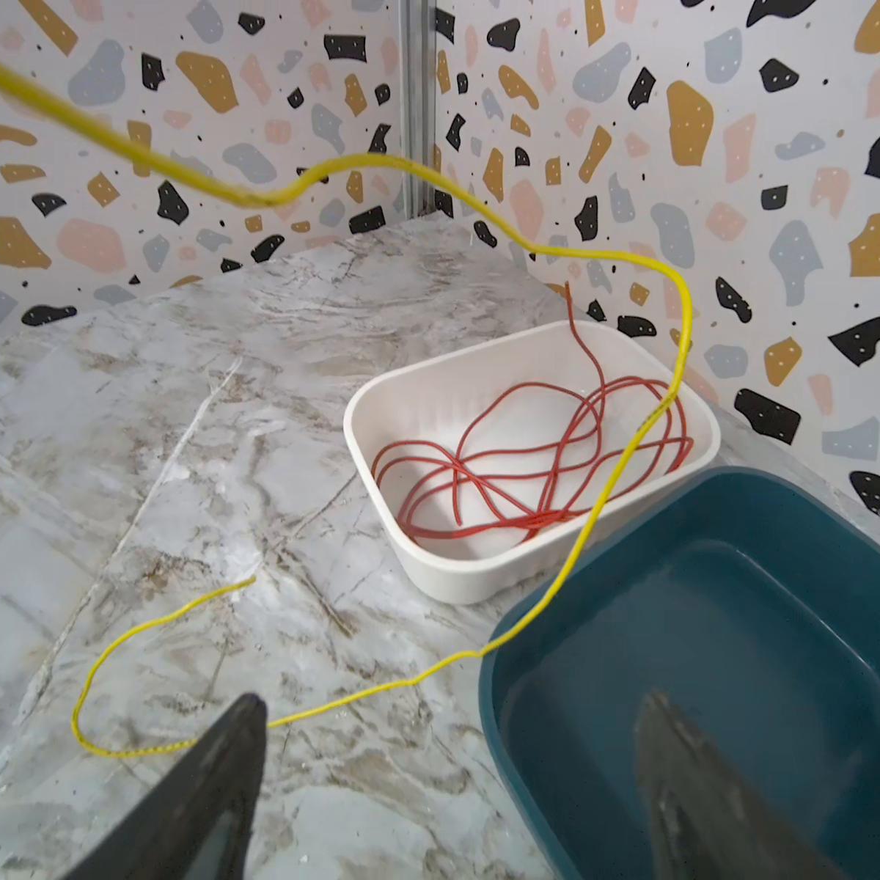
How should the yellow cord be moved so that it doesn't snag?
Grip it gently and lift slowly.

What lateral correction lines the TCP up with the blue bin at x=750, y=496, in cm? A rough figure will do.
It's 20 centimeters right.

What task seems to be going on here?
Cords seem to be getting sorted into separate containers.

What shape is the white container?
It is a rectangle with rounded corners and an open top.

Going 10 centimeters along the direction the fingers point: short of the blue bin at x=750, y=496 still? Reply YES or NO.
YES

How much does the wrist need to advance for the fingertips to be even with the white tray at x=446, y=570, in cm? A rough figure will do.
The white tray at x=446, y=570 is 14 centimeters ahead.

